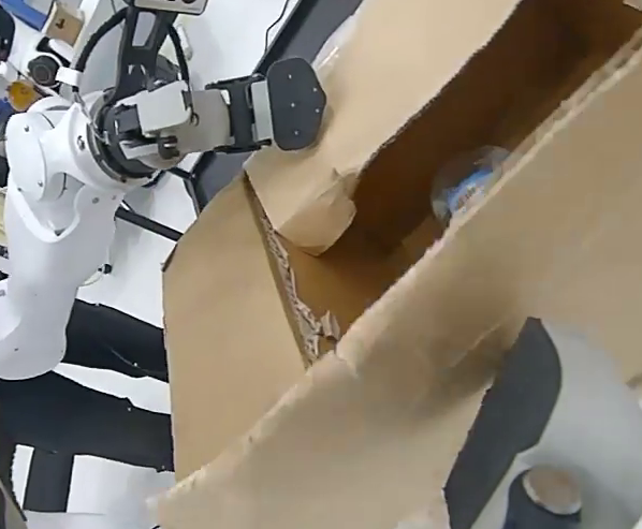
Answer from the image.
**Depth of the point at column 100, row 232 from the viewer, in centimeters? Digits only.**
48.7

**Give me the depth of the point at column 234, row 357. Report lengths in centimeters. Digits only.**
33.8

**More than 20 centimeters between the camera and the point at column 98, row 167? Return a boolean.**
true

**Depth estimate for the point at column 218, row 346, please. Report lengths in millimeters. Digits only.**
355

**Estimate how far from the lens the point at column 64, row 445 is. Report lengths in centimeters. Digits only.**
86.9

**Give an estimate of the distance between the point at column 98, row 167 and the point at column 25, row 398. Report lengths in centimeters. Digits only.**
60.9

